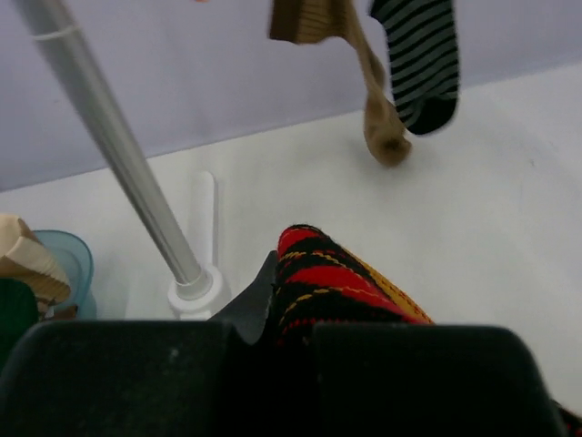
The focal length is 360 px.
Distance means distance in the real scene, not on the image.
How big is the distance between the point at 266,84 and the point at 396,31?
0.267 m

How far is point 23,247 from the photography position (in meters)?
0.318

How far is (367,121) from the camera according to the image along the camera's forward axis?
39.7 centimetres

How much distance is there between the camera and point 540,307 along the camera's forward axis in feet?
0.967

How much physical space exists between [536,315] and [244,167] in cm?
37.7

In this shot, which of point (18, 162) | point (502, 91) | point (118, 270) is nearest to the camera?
point (118, 270)

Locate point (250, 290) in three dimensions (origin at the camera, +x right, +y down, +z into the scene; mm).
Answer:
(-12, 20, 101)

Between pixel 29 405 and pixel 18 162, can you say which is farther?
pixel 18 162

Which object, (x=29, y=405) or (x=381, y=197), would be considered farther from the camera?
(x=381, y=197)

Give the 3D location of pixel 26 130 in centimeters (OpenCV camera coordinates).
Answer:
(-41.1, -13.9, 54.7)

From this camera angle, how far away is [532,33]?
1.773ft

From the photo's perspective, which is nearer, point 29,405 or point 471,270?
point 29,405

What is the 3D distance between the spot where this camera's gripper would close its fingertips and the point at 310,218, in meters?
0.266

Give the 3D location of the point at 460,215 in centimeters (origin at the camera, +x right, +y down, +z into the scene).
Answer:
(17.9, -0.5, 37.8)

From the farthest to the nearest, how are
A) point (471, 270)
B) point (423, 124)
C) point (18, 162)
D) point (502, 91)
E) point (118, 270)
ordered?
point (18, 162) > point (502, 91) > point (118, 270) > point (423, 124) > point (471, 270)

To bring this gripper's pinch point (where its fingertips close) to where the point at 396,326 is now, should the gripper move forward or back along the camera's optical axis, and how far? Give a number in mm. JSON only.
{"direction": "back", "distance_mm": 114}

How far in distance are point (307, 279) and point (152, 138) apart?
0.559 metres

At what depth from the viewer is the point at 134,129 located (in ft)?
1.866

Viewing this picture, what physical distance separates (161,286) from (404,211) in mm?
277

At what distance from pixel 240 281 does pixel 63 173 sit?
43.7 cm

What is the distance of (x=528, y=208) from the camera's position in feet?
1.211

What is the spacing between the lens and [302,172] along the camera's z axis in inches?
18.77

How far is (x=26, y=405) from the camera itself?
30 millimetres

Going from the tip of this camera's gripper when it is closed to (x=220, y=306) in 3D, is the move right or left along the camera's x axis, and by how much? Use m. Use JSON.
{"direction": "left", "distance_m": 0.064}

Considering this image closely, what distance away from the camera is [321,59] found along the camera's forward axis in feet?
1.735

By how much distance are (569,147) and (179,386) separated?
20.89 inches

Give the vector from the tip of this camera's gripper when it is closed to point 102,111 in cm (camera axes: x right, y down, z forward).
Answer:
(-10.6, -8.1, 5.5)
